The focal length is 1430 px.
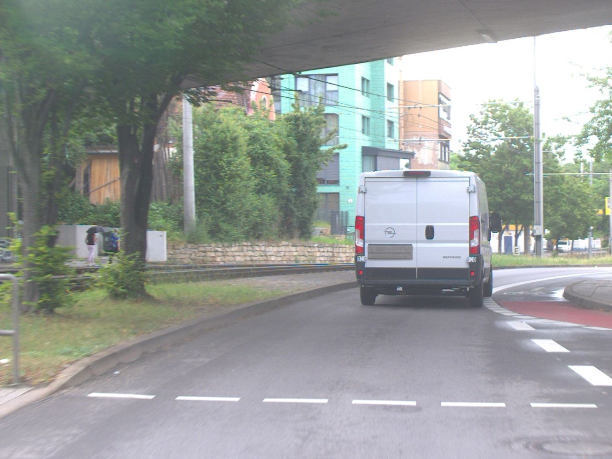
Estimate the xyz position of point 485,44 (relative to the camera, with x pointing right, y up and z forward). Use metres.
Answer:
(4.83, 4.94, 38.40)

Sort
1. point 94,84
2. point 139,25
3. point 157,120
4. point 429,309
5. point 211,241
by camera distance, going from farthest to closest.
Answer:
point 211,241, point 429,309, point 157,120, point 94,84, point 139,25

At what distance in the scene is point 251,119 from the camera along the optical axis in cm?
7963

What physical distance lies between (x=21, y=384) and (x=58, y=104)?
5415 mm

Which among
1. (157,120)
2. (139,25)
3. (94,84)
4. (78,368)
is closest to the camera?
(78,368)

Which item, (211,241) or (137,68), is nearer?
(137,68)

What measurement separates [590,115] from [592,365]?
35.9m

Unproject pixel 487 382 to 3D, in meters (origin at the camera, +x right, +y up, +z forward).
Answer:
(1.63, -1.37, 12.81)

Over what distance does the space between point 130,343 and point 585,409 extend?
5163 mm

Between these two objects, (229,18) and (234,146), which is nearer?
(229,18)

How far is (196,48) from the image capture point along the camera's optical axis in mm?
16486

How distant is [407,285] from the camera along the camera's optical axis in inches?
874

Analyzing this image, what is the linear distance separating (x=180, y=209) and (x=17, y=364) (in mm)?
62340

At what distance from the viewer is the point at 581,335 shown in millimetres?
17896

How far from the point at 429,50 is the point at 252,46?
21.4 m

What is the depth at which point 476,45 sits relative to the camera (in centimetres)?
3851

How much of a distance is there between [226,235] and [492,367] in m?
59.9

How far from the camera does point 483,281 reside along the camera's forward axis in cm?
2206

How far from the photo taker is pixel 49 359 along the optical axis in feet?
41.7

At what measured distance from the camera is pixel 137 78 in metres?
18.1

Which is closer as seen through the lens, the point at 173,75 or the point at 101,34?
the point at 101,34

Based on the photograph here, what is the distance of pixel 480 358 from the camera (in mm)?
15080

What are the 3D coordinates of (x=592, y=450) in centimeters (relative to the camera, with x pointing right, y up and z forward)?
(184, -141, 917)
